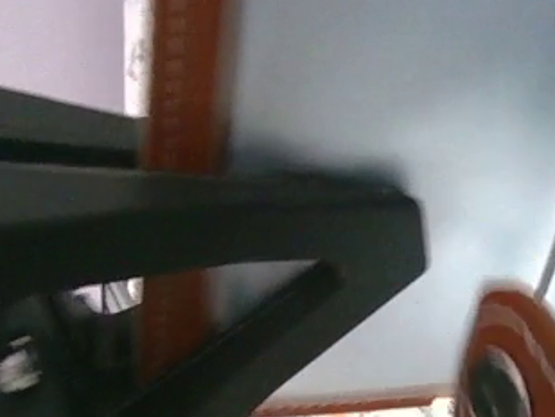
Q: The point at <514, 54> closer than 0.18 m to the lens?
(A) Yes
(B) No
A: (A) Yes
Q: the depth at the point at <166, 329>?
(A) 0.125 m
(B) 0.459 m
(C) 0.239 m
(D) 0.065 m
A: (A) 0.125 m
Q: Depth reading at the point at <250, 162>?
(A) 0.113 m
(B) 0.175 m
(C) 0.270 m
(D) 0.073 m
A: (A) 0.113 m
Q: Work out how far the point at <379, 110> is from the camera's viewpoint.
(A) 0.025 m
(B) 0.053 m
(C) 0.111 m
A: (C) 0.111 m
Q: Need to know if the point at <360, 378> is further from the camera than the point at <137, 250>.
(A) No
(B) Yes
A: (B) Yes
Q: How far is the point at <250, 162> away from the point at <347, 374>?
(A) 0.101 m
(B) 0.050 m
A: (B) 0.050 m
